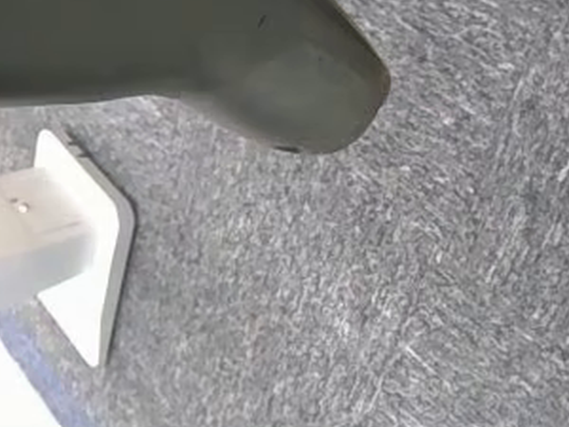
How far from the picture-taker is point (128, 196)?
119.4cm

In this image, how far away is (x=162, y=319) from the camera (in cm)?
116.4

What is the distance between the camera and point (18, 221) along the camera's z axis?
1188mm

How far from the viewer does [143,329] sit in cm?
120.9

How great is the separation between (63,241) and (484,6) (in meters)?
0.708

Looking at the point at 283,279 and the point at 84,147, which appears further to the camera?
the point at 84,147

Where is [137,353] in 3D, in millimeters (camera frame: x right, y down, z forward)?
(-216, 211, 1231)

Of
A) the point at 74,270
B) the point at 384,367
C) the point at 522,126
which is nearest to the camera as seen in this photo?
the point at 522,126

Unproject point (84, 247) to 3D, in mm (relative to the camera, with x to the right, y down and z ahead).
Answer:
(-282, 52, 1209)

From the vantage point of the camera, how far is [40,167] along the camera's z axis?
1.285m

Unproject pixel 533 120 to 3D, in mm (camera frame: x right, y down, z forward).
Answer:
(210, -78, 682)

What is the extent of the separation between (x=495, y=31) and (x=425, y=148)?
128 millimetres

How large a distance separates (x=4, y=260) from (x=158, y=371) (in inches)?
10.08

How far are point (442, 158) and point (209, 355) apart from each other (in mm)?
474

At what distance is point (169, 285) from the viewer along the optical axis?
3.751 ft

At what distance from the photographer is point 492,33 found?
2.323 feet

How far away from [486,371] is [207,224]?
0.445 metres

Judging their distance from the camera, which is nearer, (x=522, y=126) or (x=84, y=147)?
(x=522, y=126)

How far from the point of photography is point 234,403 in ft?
3.463

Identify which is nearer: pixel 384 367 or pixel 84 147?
pixel 384 367

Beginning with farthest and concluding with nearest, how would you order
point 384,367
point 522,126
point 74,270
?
point 74,270 > point 384,367 > point 522,126

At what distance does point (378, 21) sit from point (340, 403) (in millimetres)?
408

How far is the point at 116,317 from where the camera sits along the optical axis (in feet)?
4.141
